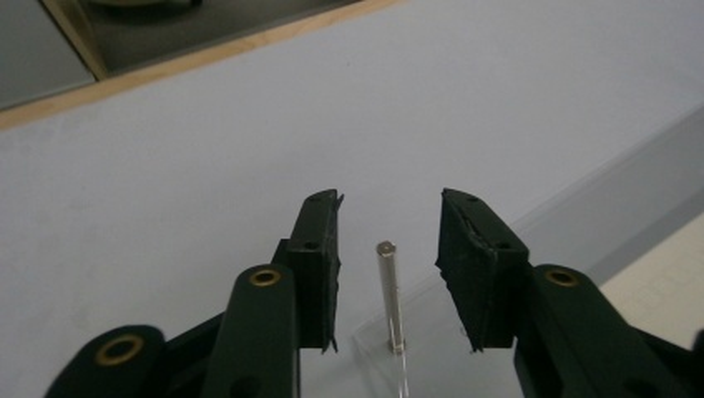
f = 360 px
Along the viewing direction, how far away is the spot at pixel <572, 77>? The camera is separated from the spot at pixel <572, 77> by 10.7 inches.
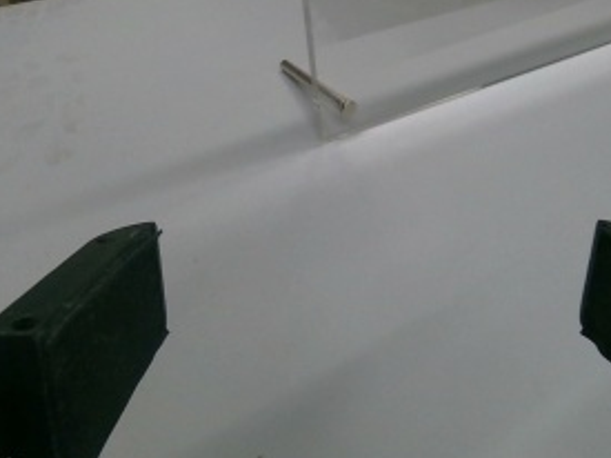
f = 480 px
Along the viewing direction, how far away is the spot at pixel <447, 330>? The camera is separated from the spot at pixel <447, 330> by 6.3 inches.
